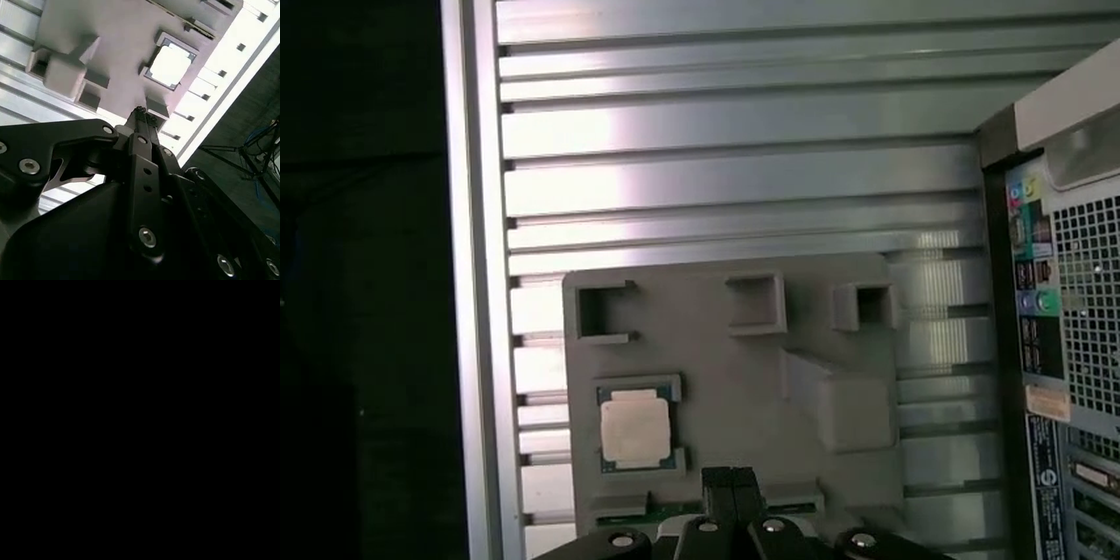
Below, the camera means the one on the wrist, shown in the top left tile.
<question>In this image, which is closer: the tray at pixel (113, 47) or pixel (48, 219)?</question>
<answer>Pixel (48, 219).</answer>
<question>i need the depth for pixel (70, 18)</question>
<answer>284mm.</answer>
<question>Please report the distance between the lens and pixel (219, 148).</question>
<answer>1383mm.</answer>
<question>How far back from the lens is pixel (237, 121)?</question>
<answer>1327mm.</answer>
<question>Work out which of pixel (24, 211) and pixel (159, 111) is closer to the camera.</question>
<answer>Pixel (24, 211).</answer>
<question>How far does pixel (35, 208) lie from the point of view of this shot?</question>
<answer>72mm.</answer>
<question>dist the tray at pixel (113, 47) to pixel (70, 18)?</question>
<answer>63mm.</answer>
